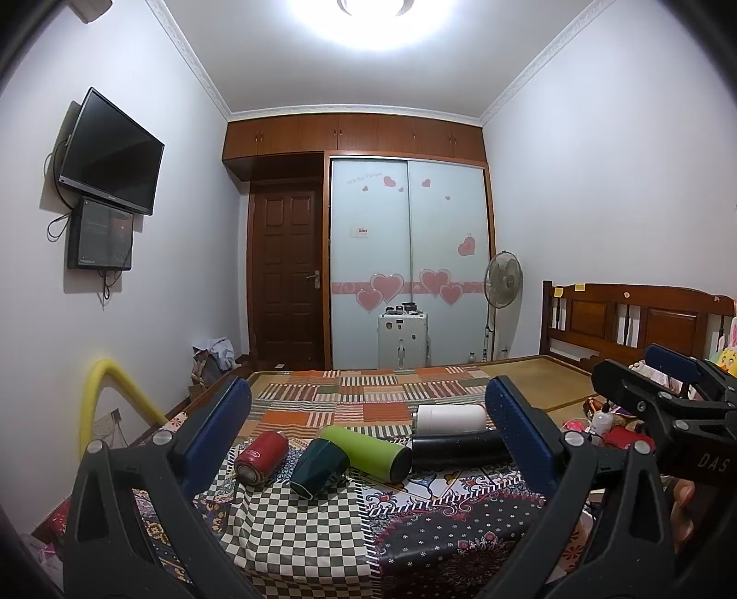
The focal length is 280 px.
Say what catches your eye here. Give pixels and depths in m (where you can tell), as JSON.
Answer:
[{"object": "patchwork cover", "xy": [369, 392], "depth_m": 1.273}, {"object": "lime green flask", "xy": [367, 453], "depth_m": 0.403}, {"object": "red cup", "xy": [261, 456], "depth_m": 0.376}, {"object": "yellow tube", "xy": [106, 367]}, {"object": "black flask", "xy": [459, 450], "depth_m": 0.396}, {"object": "dark green cup", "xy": [319, 468], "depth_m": 0.355}]

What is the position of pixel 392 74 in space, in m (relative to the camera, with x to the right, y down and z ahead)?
(0.185, -1.784, 1.761)

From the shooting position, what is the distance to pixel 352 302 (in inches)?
95.71

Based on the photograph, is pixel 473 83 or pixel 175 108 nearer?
pixel 175 108

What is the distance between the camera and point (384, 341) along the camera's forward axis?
2.082 meters

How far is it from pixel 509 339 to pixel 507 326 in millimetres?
120

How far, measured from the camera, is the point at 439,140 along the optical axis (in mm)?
2392

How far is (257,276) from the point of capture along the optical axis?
2.938 meters

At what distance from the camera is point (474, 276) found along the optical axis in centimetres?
248.5

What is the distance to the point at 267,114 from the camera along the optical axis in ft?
7.224

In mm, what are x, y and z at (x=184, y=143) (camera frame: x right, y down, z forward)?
(-1333, -1102, 1503)

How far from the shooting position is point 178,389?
60.40 inches

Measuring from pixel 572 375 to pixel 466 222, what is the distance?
1685 mm

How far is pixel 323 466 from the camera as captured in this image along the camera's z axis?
360 millimetres

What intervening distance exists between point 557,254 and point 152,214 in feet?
8.534

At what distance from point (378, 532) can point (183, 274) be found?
2.041 metres

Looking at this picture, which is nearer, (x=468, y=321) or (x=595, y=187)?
(x=595, y=187)

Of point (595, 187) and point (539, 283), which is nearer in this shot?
point (595, 187)
